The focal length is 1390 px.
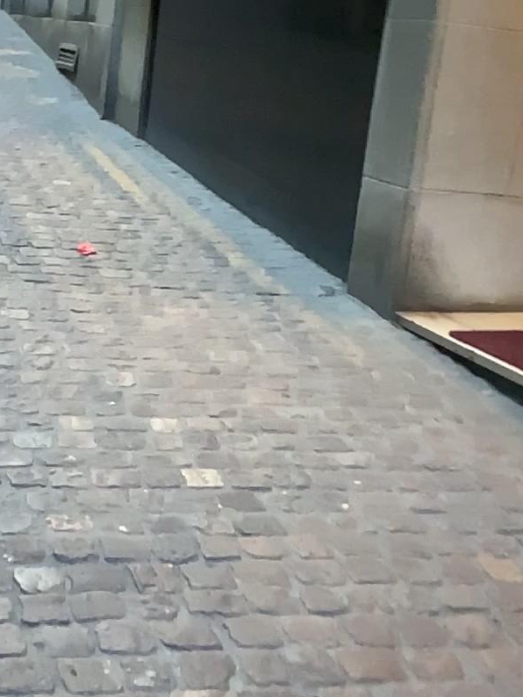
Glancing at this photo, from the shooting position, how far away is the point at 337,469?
10.1 feet

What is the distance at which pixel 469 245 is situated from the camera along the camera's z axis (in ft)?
14.5

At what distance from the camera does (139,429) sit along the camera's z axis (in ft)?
10.4

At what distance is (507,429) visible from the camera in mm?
3461

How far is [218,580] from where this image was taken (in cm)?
250

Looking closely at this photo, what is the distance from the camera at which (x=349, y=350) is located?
395 centimetres

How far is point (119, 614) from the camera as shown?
2340 mm

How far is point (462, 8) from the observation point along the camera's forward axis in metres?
4.25

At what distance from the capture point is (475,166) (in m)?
4.37
